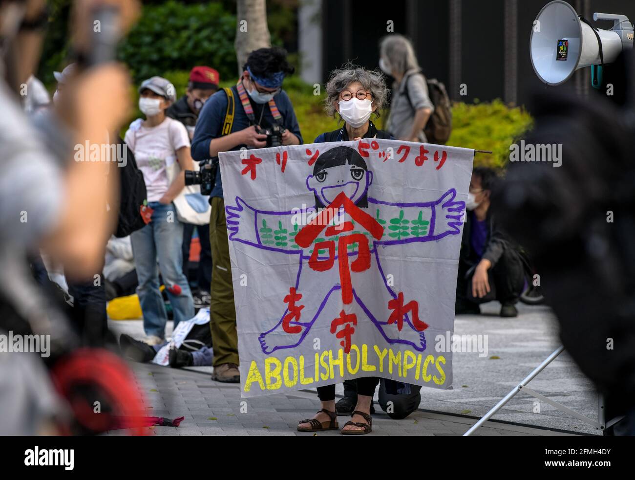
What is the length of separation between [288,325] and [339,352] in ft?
1.09

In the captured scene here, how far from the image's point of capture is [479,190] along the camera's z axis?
774 inches

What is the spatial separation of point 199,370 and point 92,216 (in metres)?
11.4

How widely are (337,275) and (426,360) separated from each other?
2.37ft

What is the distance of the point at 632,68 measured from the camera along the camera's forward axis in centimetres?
487

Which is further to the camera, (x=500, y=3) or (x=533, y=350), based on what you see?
(x=500, y=3)

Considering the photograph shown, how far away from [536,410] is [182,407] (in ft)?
7.41

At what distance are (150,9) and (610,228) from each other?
3647 cm

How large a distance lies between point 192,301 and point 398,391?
6.06m

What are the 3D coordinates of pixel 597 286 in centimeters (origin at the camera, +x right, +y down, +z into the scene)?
(64, 11, 426)

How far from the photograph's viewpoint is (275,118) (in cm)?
1334

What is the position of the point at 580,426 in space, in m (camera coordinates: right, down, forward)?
(1.56, 1.10, 10.98)

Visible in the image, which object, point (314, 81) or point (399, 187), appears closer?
point (399, 187)

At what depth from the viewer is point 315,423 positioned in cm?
1073

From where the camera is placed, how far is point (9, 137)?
320 centimetres

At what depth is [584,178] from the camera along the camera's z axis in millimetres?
4234

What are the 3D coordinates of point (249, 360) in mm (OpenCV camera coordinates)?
(-382, 682, 10477)

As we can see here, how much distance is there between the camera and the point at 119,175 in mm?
12633

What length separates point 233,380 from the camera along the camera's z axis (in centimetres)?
1360

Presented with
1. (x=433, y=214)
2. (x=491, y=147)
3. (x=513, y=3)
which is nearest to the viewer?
(x=433, y=214)

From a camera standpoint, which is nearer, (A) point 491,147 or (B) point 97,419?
(B) point 97,419

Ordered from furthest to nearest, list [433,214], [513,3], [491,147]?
[513,3], [491,147], [433,214]

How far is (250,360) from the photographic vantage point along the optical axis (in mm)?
10484
